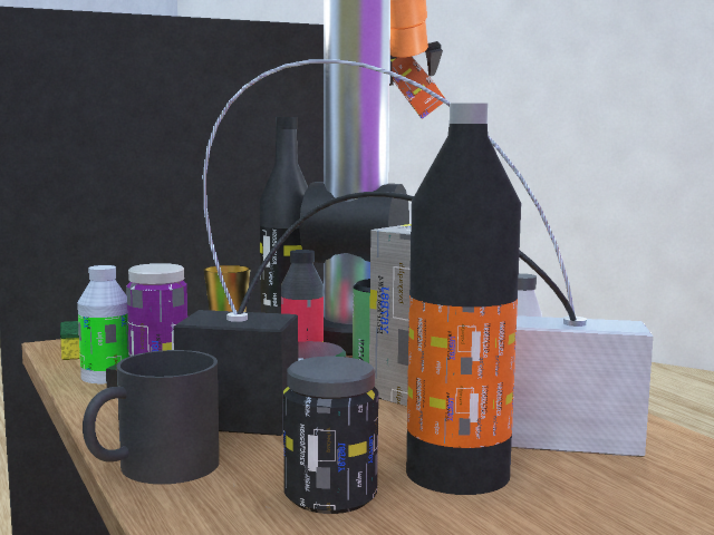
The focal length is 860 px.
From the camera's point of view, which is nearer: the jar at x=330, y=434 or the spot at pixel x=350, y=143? the jar at x=330, y=434
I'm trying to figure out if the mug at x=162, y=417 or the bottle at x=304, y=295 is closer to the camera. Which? the mug
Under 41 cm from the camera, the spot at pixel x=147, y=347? nope
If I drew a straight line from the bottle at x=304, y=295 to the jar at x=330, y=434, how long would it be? about 41.3 cm
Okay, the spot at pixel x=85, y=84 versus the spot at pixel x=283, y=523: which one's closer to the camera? the spot at pixel x=283, y=523
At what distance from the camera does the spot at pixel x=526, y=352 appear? about 78.3 cm
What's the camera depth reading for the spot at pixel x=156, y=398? about 69.8 cm
